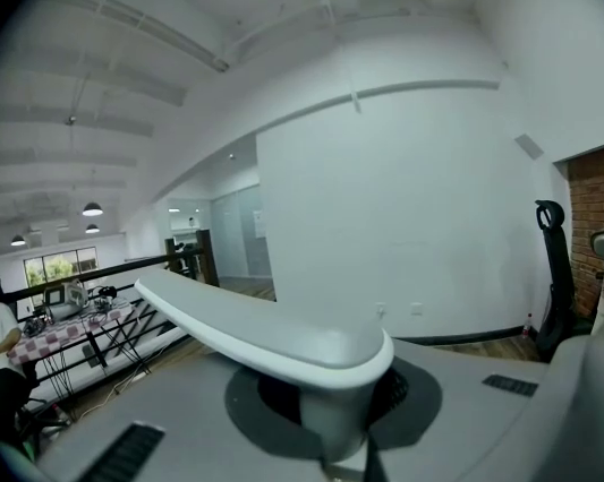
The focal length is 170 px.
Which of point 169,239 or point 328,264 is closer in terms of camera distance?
point 328,264

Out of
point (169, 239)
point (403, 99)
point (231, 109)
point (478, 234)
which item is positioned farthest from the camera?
point (169, 239)

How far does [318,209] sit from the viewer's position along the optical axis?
1.370 meters

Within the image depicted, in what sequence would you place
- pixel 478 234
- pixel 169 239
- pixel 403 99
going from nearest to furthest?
pixel 478 234, pixel 403 99, pixel 169 239

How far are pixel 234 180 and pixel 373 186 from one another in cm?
387.9

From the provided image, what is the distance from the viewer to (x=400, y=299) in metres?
1.139

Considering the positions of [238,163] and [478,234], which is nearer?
[478,234]

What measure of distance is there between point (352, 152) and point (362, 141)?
106 mm

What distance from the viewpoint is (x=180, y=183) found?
2523 millimetres

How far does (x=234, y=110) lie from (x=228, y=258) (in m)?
3.917

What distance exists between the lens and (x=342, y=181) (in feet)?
4.113

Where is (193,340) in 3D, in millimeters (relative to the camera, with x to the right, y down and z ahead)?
(-1293, 1126, 1684)

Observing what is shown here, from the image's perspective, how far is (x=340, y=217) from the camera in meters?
1.297

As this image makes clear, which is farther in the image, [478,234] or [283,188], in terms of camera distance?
[283,188]

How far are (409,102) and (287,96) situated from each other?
3.456 feet

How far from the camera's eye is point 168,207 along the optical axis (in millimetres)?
3746

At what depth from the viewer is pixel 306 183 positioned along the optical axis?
1.395 metres

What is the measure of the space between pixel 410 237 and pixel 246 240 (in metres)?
3.919

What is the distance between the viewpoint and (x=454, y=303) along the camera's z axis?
0.936 metres

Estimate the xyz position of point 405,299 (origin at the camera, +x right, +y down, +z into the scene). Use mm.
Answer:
(781, 451, 1121)

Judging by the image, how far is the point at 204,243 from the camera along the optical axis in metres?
2.223

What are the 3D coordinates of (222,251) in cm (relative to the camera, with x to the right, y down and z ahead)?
(-231.1, 30.2, 483.9)

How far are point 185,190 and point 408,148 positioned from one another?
529.2 cm
